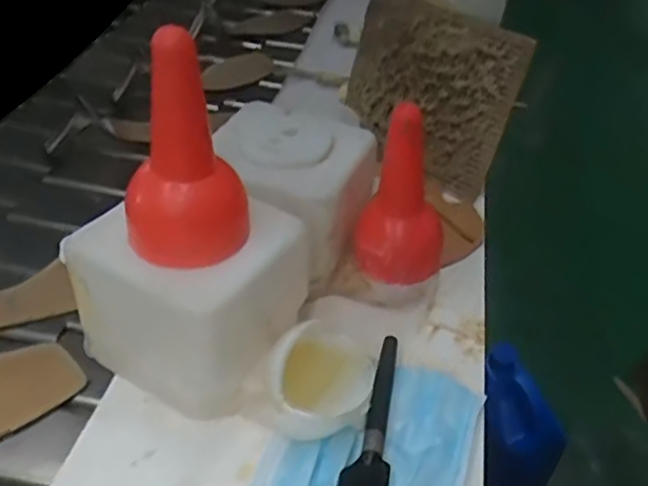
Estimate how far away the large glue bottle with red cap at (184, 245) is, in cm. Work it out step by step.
Edges: (163, 27), (219, 417)
Real size ≈ 24.5 cm
Apparent size = sqrt((219 - 163)^2 + (417 - 27)^2) = 394 px
Focal length ≈ 640 px
Distance = focal length * real size / apparent size = 640 * 24.5 / 394 = 39.8 cm
